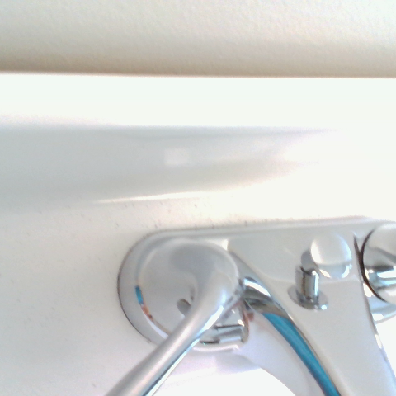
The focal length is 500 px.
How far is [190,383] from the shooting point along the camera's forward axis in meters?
0.21

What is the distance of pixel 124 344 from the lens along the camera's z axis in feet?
0.66

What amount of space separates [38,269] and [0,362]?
0.116 ft

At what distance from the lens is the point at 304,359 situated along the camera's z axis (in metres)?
0.18

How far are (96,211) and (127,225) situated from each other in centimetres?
1.4

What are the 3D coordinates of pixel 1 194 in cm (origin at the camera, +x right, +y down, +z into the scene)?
(-7.5, -0.1, 19.2)

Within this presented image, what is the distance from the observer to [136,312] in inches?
7.83

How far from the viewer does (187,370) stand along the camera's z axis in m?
0.21

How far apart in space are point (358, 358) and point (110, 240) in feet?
0.34

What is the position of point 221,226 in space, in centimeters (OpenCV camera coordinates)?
(1.0, 1.3, 22.1)

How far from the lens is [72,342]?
193 millimetres

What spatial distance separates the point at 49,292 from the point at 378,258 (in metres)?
0.14

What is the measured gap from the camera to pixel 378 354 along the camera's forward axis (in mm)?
182

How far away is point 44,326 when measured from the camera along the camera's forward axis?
0.627ft
